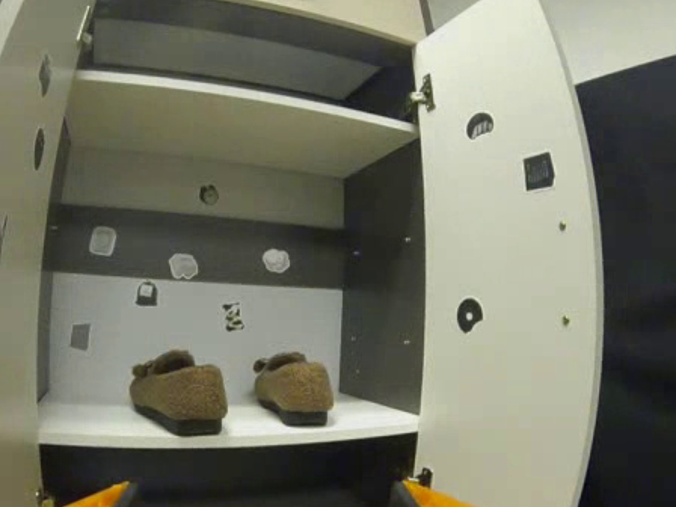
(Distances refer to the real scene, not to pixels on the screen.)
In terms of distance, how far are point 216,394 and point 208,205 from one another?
0.40 meters

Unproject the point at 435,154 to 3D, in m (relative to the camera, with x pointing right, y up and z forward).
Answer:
(0.128, 0.145, 0.606)

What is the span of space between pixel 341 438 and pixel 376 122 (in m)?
0.47

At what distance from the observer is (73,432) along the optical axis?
40.0 cm

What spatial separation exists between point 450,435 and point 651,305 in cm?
72.4

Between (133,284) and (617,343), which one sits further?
(617,343)

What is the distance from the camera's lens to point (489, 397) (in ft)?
1.55

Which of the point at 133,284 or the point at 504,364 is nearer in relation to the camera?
the point at 504,364

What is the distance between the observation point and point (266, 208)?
0.81 meters

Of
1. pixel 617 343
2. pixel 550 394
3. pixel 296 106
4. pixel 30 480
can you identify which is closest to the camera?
pixel 30 480

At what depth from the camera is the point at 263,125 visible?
0.65 meters

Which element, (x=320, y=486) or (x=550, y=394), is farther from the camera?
(x=320, y=486)

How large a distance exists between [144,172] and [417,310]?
47.9 cm

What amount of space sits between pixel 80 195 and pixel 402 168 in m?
0.49

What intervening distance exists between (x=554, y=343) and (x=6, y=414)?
0.46m

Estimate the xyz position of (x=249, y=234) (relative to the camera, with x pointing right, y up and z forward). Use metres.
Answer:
(-0.144, 0.036, 0.781)

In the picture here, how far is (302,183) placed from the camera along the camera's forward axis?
841mm

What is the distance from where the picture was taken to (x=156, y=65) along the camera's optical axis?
719mm

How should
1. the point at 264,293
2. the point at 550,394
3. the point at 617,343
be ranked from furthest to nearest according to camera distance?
1. the point at 617,343
2. the point at 264,293
3. the point at 550,394

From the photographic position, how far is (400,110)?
711 mm

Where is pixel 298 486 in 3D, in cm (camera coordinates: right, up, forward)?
(-5.5, -44.3, 72.2)

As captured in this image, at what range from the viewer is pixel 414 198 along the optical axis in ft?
2.22

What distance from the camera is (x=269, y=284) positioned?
0.79 meters
